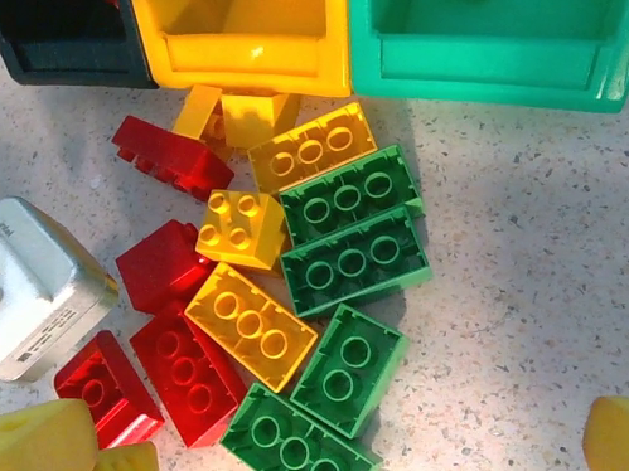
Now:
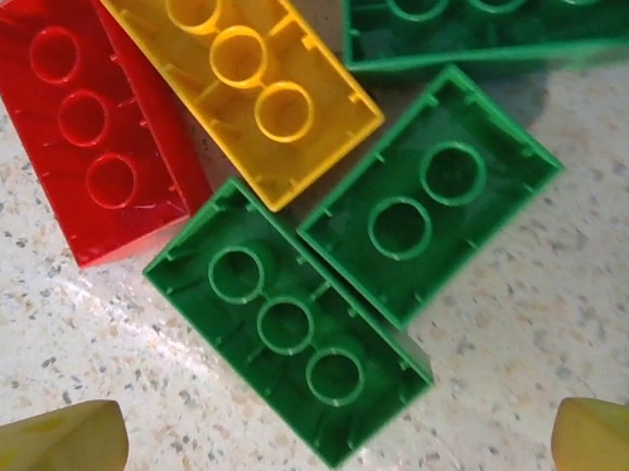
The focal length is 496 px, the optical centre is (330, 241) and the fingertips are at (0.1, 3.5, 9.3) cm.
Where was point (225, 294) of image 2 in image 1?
[261, 443]
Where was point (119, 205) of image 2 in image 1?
[204, 410]
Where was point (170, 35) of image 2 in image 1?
[218, 322]
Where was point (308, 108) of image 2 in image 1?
[284, 339]
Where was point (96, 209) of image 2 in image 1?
[193, 415]
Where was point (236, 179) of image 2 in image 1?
[257, 382]
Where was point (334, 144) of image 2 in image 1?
[299, 352]
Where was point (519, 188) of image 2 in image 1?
[388, 350]
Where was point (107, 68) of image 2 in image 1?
[192, 344]
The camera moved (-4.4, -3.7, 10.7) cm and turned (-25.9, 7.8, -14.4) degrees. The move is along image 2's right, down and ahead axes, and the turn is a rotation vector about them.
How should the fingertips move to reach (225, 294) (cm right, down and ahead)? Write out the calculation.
Same point in image 1: (261, 443)
Lens distortion: small
Without the rotation = (261, 443) rotated by (25.9, -7.8, 14.4) degrees = (178, 182)
Disparity in y = 182 − 294 = -112 px
Pixels from centre = 182 − 241 = -59 px
Depth = (focal length × move down − pixels from centre × move ahead) ÷ disparity = (496 × (-3.7) − (-59) × 10.7) ÷ (-112) = (-1835.2 − (-631.3)) ÷ (-112) = -1203.9 ÷ (-112) = 10.7 cm
Right of the camera = (x − centre x) × depth ÷ focal length = (225 − 330) × 10.7 ÷ 496 = -2.3 cm
Down from the camera = (y − centre y) × depth ÷ focal length = (294 − 241) × 10.7 ÷ 496 = 1.1 cm
Offset = (right, down, depth) − fingertips = (-2.3, 1.1, 10.7) − (0.1, 3.5, 9.3) = (-2.4, -2.4, 1.4) cm
Would closing now pinch that exact spot? no
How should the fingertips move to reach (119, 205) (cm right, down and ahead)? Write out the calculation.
Same point in image 1: (204, 410)
Lens distortion: small
Without the rotation = (204, 410) rotated by (25.9, -7.8, 14.4) degrees = (124, 138)
Disparity in y = 138 − 205 = -67 px
Pixels from centre = 138 − 241 = -103 px
Depth = (focal length × move down − pixels from centre × move ahead) ÷ disparity = (496 × (-3.7) − (-103) × 10.7) ÷ (-67) = (-1835.2 − (-1102.1)) ÷ (-67) = -733.1 ÷ (-67) = 10.9 cm
Right of the camera = (x − centre x) × depth ÷ focal length = (119 − 330) × 10.9 ÷ 496 = -4.6 cm
Down from the camera = (y − centre y) × depth ÷ focal length = (205 − 241) × 10.9 ÷ 496 = -0.8 cm
Offset = (right, down, depth) − fingertips = (-4.6, -0.8, 10.9) − (0.1, 3.5, 9.3) = (-4.7, -4.3, 1.6) cm
Would closing now pinch that exact spot? no
